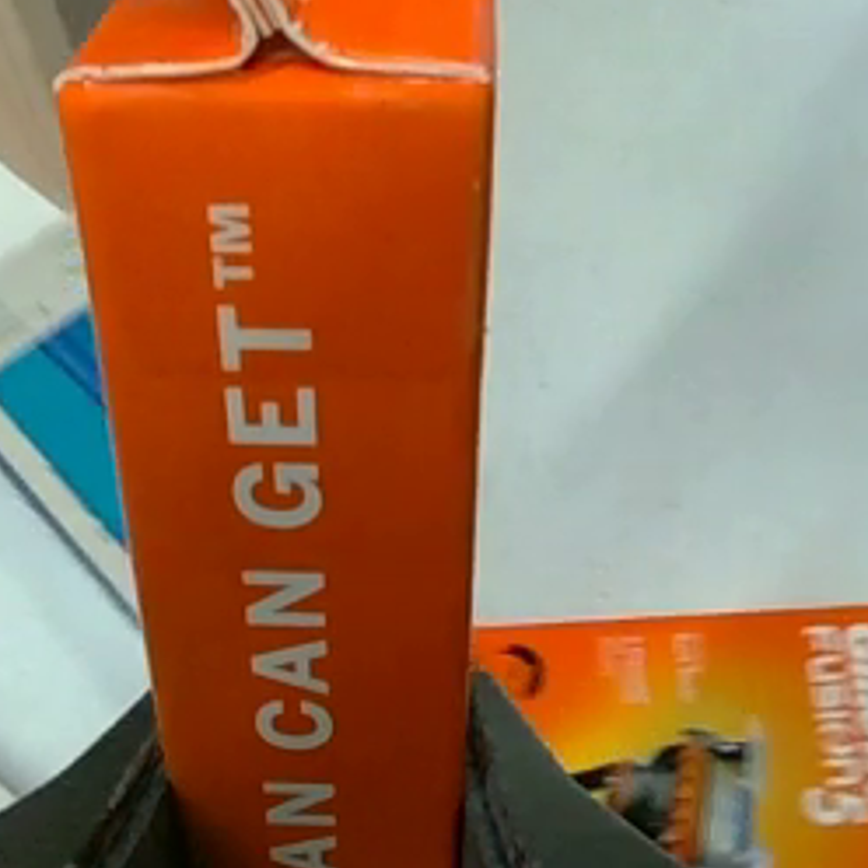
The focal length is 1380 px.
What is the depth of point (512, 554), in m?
0.482
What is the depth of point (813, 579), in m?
0.468
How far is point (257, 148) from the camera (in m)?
0.080
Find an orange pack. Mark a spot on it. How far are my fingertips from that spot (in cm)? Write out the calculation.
Where the fingertips would meet: at (342, 692), depth ≈ 14.9 cm
Orange pack: at (281, 96), depth ≈ 7.8 cm
Forward = object depth - fingertip depth = 7.8 - 14.9 = -7.1 cm
Right of the fingertips ≈ -0.1 cm
Down from the fingertips ≈ -4.2 cm
Straight-line distance = √(forward² + right² + down²) = √((-7.1)² + (-0.1)² + (-4.2)²) = 8.2 cm
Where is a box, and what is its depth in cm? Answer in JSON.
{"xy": [803, 754], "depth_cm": 41.4}
